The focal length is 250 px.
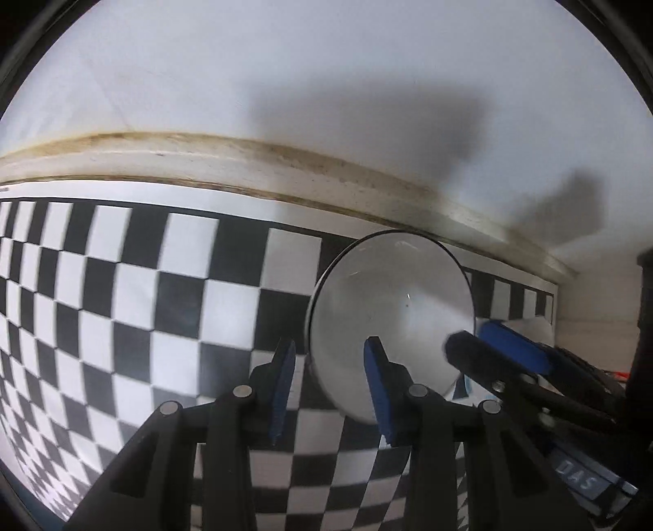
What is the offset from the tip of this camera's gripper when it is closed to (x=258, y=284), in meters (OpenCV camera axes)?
(-0.049, -0.031, 0.043)

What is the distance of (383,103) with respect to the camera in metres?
0.107

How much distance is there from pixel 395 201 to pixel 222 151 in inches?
5.30

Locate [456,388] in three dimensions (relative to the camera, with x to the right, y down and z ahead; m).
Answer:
(0.135, 0.115, 0.220)

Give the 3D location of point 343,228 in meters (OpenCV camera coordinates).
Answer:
(0.012, -0.040, 0.194)

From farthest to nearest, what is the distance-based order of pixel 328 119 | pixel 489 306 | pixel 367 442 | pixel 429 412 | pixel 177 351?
pixel 489 306 > pixel 367 442 > pixel 177 351 > pixel 328 119 > pixel 429 412

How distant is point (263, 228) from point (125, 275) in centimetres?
11.6

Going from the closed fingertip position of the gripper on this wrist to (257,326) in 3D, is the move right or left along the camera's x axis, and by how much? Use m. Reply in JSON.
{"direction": "left", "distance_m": 0.050}

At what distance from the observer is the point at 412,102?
0.100 meters

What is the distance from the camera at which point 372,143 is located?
5.65 inches

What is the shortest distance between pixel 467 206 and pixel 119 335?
0.308 m

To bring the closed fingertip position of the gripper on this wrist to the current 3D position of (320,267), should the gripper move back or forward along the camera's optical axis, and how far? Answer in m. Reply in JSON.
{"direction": "forward", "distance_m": 0.057}

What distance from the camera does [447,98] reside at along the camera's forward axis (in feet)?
0.291

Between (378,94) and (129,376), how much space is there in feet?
0.832

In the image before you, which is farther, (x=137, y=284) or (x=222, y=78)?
(x=137, y=284)

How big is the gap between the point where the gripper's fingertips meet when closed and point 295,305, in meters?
0.057

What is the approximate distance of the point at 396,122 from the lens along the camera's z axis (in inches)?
4.72

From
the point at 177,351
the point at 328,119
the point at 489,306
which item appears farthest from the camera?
the point at 489,306

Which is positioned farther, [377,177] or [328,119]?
[377,177]

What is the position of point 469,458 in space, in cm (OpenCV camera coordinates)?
(4.3, 5.5, 5.2)

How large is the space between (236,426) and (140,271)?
0.498 ft

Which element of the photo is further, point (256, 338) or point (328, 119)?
point (256, 338)

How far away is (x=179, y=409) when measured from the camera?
0.064 metres

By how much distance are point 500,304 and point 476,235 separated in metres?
0.098

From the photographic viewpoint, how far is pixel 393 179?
0.173 metres

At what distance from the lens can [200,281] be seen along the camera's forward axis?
16.2 cm

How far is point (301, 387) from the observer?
7.07 inches
